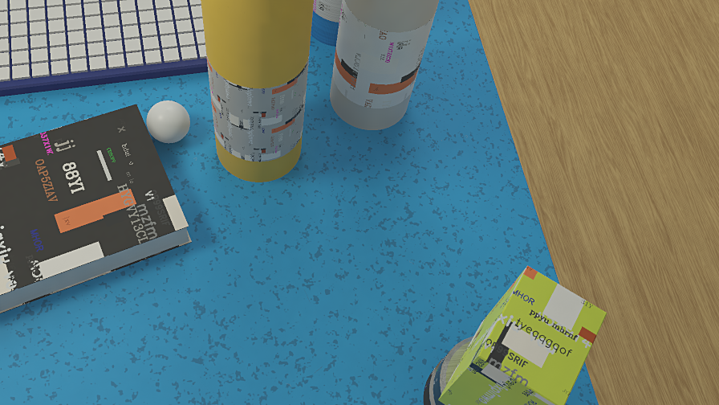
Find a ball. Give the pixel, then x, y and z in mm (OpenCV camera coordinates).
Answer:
[168,121], at (-188, -79, 700)

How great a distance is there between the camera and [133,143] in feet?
2.26

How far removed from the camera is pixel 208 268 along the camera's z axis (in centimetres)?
67.3

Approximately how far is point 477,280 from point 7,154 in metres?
0.46

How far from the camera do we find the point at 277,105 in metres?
0.62

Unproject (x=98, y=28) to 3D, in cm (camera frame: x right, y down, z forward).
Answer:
(-28.5, -18.9, 77.5)

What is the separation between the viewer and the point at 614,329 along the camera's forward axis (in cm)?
153.1

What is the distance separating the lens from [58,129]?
686 millimetres

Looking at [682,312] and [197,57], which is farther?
[682,312]

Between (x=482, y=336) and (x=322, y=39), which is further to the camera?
(x=322, y=39)

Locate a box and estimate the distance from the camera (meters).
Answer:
[526, 347], 0.469 meters

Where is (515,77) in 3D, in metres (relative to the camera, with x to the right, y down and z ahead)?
(0.403, -0.322, 1.837)

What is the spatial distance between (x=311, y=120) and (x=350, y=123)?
0.137 ft

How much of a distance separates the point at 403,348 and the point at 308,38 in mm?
291

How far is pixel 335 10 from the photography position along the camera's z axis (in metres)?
0.77

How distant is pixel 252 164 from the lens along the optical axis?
694 mm

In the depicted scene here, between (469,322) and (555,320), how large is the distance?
20.3cm

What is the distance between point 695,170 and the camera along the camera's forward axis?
1761 mm

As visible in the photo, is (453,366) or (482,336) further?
(453,366)
